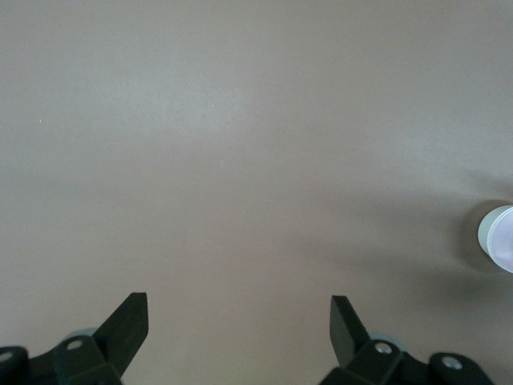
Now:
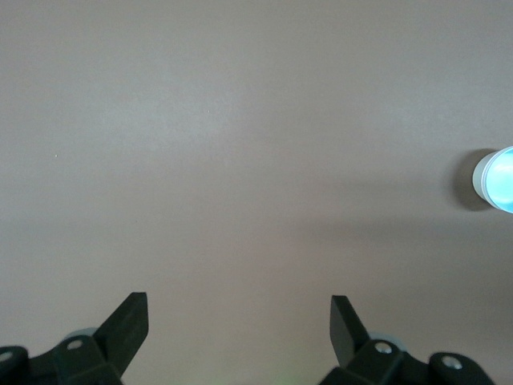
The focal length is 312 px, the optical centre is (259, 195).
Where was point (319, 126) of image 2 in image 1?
[328, 143]
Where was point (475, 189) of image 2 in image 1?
[479, 241]
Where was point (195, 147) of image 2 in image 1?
[192, 140]
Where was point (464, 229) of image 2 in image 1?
[459, 281]
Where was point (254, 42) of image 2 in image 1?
[275, 41]
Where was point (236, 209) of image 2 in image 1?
[224, 215]
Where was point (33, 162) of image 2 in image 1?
[14, 123]
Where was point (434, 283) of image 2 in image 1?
[416, 331]
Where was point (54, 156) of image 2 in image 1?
[39, 121]
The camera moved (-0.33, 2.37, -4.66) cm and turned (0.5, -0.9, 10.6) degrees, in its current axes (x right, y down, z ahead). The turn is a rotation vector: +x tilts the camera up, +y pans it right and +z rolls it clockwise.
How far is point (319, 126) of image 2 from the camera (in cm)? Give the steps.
Match in image 1: (328, 143)
Lens distortion: small
With the camera's turn undone = (328, 143) rotated by (-0.5, 0.9, -10.6) degrees = (322, 133)
Parallax in y = 133 - 126 = 7 px, too small to triangulate
Depth ~ 59.4 cm
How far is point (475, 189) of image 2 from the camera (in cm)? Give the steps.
Match in image 1: (479, 241)
Lens distortion: small
With the camera's turn undone = (479, 241) rotated by (-0.5, 0.9, -10.6) degrees = (492, 202)
Parallax in x = 492 - 475 = 17 px
Pixels from centre = 492 - 259 = 233 px
Depth = (focal length * move right - pixels from centre * move ahead) / parallax = (312 * (-0.33) - 233 * (-4.66)) / 17 = (-102.96 - (-1085.78)) / 17 = 982.82 / 17 = 57.8 cm
